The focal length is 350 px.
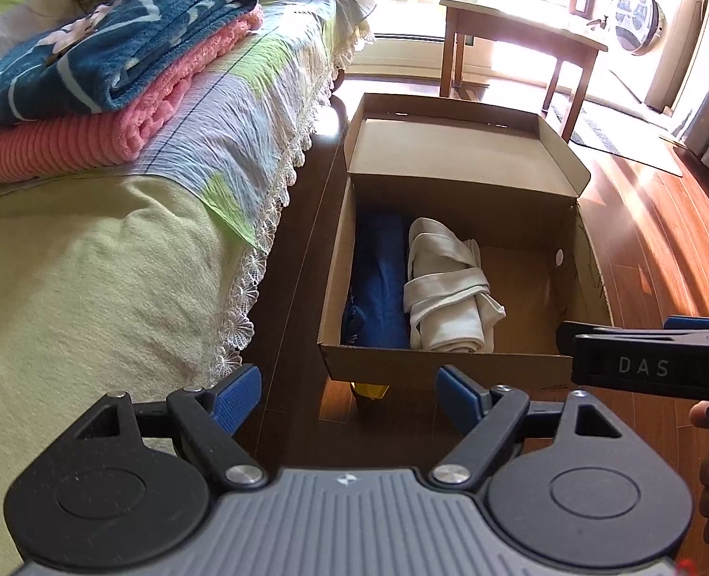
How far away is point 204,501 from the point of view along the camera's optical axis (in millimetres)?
50

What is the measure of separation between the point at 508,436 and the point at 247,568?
2.53 inches

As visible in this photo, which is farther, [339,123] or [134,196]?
[339,123]

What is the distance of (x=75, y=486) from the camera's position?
0.044m

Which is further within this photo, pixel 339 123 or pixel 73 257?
pixel 339 123

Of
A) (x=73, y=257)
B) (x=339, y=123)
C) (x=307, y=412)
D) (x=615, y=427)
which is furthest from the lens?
(x=339, y=123)

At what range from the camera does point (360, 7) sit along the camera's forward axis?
758 mm

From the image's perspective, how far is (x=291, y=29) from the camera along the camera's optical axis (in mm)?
528

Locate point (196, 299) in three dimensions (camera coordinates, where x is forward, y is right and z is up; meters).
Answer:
(0.339, -0.162, -0.011)

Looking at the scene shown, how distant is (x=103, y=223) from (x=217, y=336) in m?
0.199

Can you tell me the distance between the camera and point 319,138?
0.958 metres

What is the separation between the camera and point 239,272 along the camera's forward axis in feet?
1.509

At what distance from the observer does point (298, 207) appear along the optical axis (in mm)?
809

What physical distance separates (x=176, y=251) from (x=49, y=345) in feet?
0.493

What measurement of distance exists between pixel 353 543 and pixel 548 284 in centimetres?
50.8

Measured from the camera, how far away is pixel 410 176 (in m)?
0.416

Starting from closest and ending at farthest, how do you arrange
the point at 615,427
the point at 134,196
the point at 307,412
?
the point at 615,427, the point at 134,196, the point at 307,412

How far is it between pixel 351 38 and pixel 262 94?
1.936ft

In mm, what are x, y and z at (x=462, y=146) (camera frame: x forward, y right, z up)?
(474, 159, 208)

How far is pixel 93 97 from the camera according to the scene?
0.218 metres

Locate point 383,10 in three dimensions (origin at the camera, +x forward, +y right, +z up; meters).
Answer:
(1.092, 0.119, 1.107)

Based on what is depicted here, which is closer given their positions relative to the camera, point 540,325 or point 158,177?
point 158,177

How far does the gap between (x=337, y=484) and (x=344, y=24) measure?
0.998 metres
